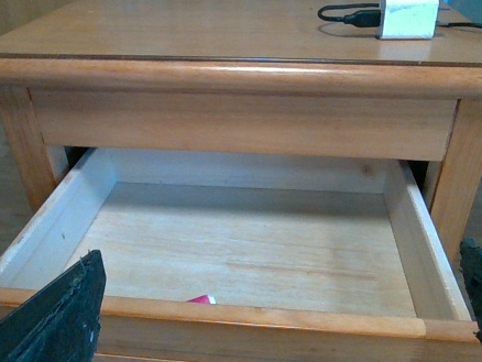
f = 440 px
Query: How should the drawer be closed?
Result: Push it in slowly and evenly from the middle of its front, keeping the gripper clear of the gap.
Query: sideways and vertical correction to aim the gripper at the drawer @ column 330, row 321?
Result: Right 2 inches; down 5 inches.
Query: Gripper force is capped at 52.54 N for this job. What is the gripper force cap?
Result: The gripper force is capped at 52.54 N.
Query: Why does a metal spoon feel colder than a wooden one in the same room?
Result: Metal conducts heat away from your hand faster than wood does.
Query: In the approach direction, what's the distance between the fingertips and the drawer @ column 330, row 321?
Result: 4 inches.
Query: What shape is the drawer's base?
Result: Flat and rectangular
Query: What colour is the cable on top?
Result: Black
